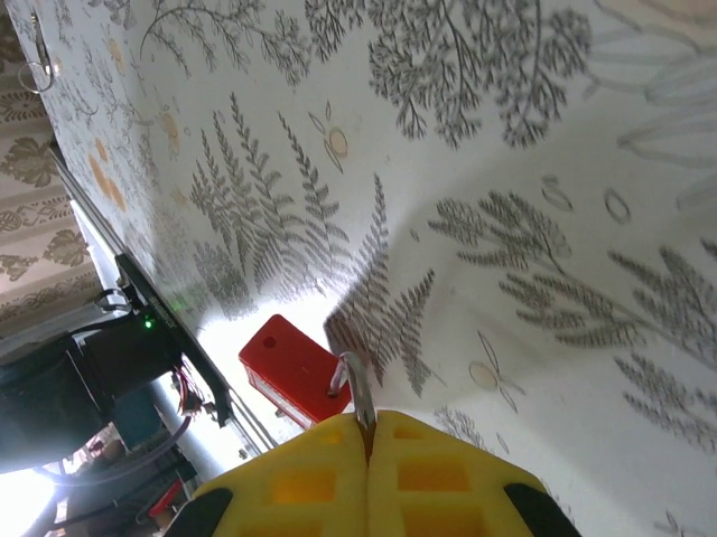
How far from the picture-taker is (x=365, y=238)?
128 mm

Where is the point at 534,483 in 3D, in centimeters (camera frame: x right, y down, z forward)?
(2.5, 3.2, 6.4)

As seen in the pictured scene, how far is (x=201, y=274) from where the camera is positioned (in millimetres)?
268

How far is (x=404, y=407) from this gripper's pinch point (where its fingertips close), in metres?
0.060

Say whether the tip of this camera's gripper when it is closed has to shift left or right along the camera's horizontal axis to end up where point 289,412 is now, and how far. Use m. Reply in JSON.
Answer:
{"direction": "left", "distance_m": 0.027}

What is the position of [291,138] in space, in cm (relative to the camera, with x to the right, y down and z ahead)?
(-2.2, -4.0, 13.5)

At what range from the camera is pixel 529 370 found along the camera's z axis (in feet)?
0.334

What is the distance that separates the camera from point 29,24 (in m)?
0.339

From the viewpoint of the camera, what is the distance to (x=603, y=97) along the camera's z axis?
6.7 centimetres

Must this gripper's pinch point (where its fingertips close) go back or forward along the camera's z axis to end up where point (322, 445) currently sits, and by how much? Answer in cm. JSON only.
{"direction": "back", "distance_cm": 1.8}

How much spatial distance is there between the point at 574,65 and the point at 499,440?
0.312ft

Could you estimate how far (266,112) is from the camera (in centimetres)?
14.0

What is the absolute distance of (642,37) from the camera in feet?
0.199

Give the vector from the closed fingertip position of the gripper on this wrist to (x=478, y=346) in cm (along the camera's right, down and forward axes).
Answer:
(2.9, -1.6, 1.8)

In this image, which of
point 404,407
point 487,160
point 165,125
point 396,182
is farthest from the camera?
point 165,125

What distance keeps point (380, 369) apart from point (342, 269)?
38mm

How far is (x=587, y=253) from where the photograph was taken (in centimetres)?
8.0

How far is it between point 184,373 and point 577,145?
39.6cm

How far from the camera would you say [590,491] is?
0.336ft

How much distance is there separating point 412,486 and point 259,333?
0.097 meters

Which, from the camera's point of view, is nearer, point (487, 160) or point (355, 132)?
point (487, 160)

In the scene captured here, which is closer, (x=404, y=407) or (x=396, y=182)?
(x=396, y=182)

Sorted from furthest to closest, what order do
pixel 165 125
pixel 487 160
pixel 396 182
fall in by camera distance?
pixel 165 125
pixel 396 182
pixel 487 160

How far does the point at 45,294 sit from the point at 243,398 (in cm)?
51.5

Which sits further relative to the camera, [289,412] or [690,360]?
[289,412]

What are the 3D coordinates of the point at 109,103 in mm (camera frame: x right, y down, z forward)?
(-156, -102, 267)

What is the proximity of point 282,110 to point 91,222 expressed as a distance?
0.492m
